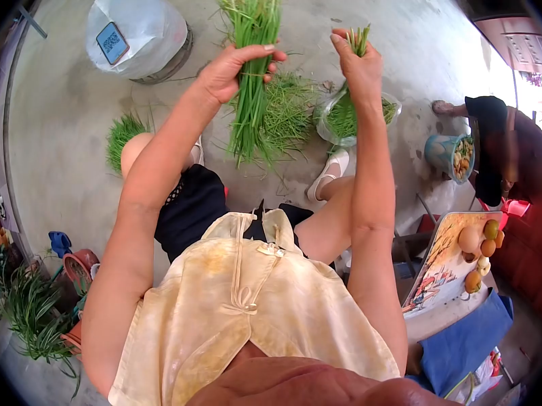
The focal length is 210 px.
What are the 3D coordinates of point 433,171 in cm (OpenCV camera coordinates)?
(90.6, -17.3, 89.0)

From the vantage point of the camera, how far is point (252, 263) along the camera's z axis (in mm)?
281

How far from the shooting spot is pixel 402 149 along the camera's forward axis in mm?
853

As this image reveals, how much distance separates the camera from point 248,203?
2.814 ft

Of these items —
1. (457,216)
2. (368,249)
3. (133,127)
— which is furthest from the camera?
(133,127)

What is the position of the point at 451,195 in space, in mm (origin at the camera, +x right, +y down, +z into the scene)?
(1129, -38, 938)

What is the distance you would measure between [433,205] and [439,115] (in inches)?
20.47

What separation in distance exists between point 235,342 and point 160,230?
0.291 m

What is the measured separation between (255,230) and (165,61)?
2.024 feet

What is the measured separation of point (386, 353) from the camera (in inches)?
6.08

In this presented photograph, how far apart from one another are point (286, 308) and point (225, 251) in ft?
0.429

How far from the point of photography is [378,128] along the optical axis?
0.864 ft

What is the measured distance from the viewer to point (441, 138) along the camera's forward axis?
695 mm

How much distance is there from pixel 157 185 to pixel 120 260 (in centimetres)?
13.7

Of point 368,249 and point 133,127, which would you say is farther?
point 133,127

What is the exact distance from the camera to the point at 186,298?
0.187m

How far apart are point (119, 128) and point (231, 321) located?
877mm

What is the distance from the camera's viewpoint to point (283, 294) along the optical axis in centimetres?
23.8

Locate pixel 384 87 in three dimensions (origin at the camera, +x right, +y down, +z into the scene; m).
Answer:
(0.497, -0.500, 0.709)

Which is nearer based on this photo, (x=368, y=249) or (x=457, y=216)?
(x=368, y=249)

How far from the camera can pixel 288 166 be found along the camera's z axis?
82.8 cm

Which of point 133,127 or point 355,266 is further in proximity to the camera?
point 133,127

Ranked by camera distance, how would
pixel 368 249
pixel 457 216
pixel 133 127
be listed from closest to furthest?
pixel 368 249
pixel 457 216
pixel 133 127
